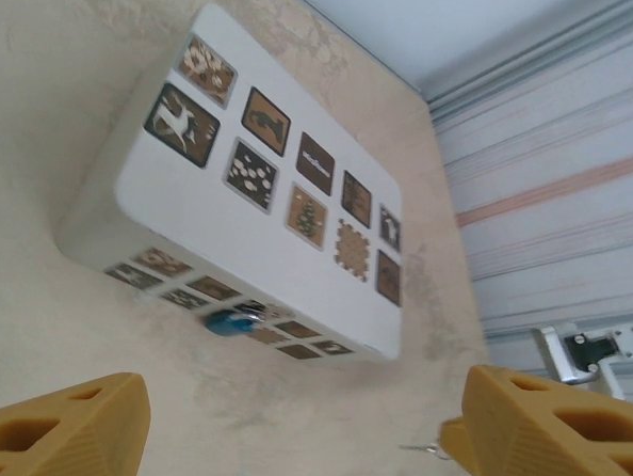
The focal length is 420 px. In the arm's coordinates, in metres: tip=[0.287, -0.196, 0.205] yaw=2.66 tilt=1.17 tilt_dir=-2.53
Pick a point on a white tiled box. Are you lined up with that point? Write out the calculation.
White tiled box: at (228, 195)
Going straight down, the gripper lands at: (26, 424)
Gap right in the picture ≈ 0.045 m
Gap up in the picture ≈ 0.118 m
Picture right, in the arm's axes = (cos(yaw), sin(yaw)) = (cos(2.66), sin(2.66)) = (-0.886, 0.463)
Picture up, in the arm's axes = (-sin(yaw), cos(yaw)) = (-0.463, -0.886)
Move = gap right × picture right + gap up × picture up = 0.045 × (-0.886, 0.463) + 0.118 × (-0.463, -0.886) = (-0.095, -0.084) m
New position = tip + move = (0.287, -0.196) + (-0.095, -0.084) = (0.192, -0.280) m
Length of the move = √((-0.095)² + (-0.084)²) = 0.127 m
Lined up (within 0.02 m)? 0.127 ≥ 0.02, so no
